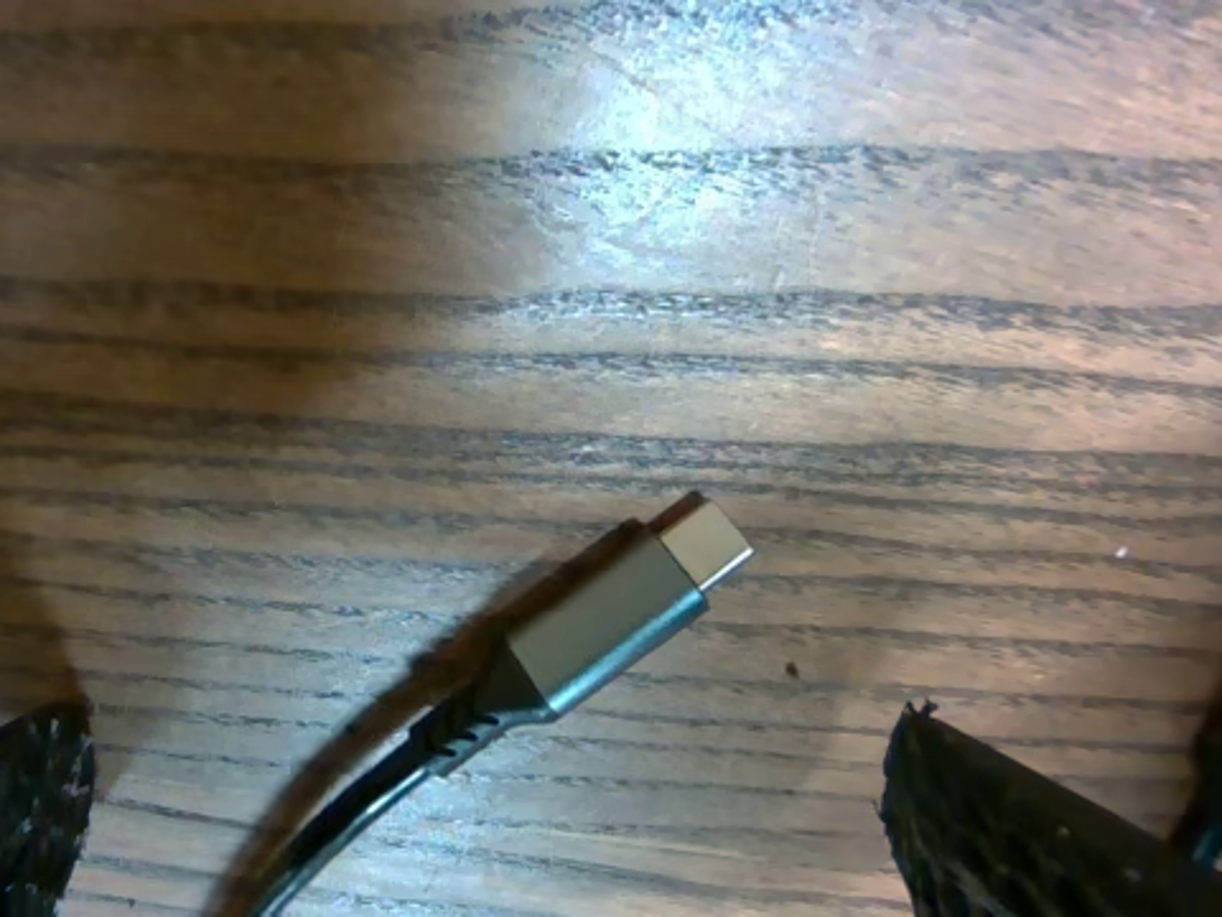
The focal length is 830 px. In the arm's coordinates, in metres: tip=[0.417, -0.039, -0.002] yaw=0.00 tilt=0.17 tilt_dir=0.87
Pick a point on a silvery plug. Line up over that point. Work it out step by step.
Silvery plug: at (622, 615)
Where the gripper would land: (486, 736)
Gap right in the image ≈ 0.016 m
Gap up in the image ≈ 0.015 m
Image right, in the arm's axes = (cos(yaw), sin(yaw)) = (cos(0.00), sin(0.00)) = (1.000, 0.000)
Image up, in the arm's axes = (-sin(yaw), cos(yaw)) = (0.000, 1.000)
Move = gap right × image right + gap up × image up = 0.016 × (1.000, 0.000) + 0.015 × (0.000, 1.000) = (0.016, 0.015) m
Goal = tip + move = (0.417, -0.039) + (0.016, 0.015) = (0.433, -0.024) m
Distance to move = √(0.016² + 0.015²) = 0.022 m
Lined up before the move (within 0.02 m)? 0.022 ≥ 0.02, so no
